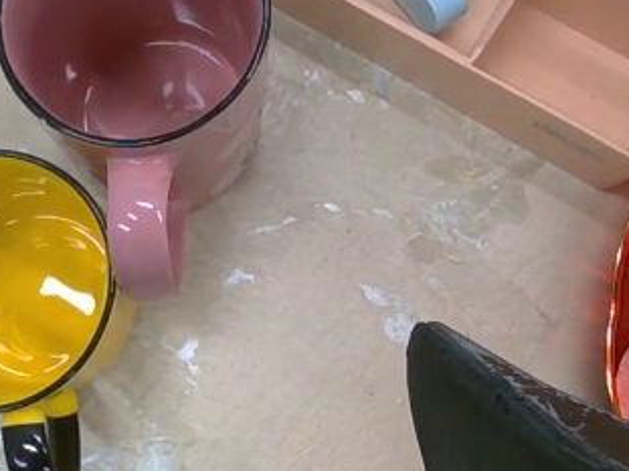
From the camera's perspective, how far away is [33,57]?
25.5cm

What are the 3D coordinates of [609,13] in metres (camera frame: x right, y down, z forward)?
(0.124, -0.094, 0.347)

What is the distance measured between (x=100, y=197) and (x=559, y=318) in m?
0.204

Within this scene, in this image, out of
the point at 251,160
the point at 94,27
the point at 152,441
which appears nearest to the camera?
the point at 94,27

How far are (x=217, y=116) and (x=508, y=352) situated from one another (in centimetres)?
18.2

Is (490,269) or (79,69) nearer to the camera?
(79,69)

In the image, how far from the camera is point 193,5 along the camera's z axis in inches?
11.76

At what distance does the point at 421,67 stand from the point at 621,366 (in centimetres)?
14.5

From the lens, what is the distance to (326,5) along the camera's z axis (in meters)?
0.337

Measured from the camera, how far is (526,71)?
36.7 cm

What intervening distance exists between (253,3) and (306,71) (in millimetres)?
113

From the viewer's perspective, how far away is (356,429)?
336 millimetres

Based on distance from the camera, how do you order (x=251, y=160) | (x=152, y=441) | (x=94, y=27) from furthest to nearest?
(x=251, y=160) > (x=152, y=441) > (x=94, y=27)

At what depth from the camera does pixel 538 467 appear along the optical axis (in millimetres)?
97

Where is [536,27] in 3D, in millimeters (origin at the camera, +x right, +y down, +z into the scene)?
(100, -95, 370)

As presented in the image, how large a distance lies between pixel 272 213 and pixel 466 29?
114mm

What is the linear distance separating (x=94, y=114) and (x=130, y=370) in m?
0.112

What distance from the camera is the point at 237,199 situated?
0.347m

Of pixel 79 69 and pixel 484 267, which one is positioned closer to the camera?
pixel 79 69

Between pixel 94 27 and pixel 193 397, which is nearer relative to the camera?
pixel 94 27

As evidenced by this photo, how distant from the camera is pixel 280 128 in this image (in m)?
0.354

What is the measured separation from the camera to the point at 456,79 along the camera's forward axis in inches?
13.26

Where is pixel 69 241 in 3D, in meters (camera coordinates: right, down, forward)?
(-0.105, 0.003, 0.327)
